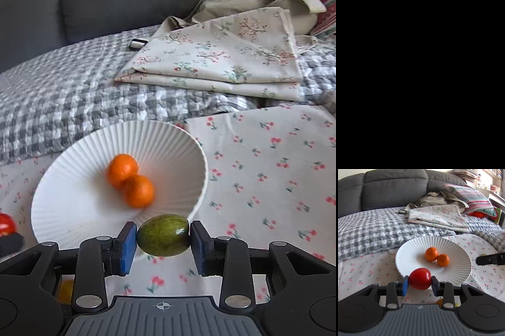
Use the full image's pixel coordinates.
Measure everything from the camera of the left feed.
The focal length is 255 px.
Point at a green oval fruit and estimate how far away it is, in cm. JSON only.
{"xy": [163, 234], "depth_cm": 12.8}
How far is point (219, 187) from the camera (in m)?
0.288
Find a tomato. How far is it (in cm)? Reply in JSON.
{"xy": [0, 226], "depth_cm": 18.8}
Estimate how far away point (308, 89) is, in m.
0.334
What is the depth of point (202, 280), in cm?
21.8
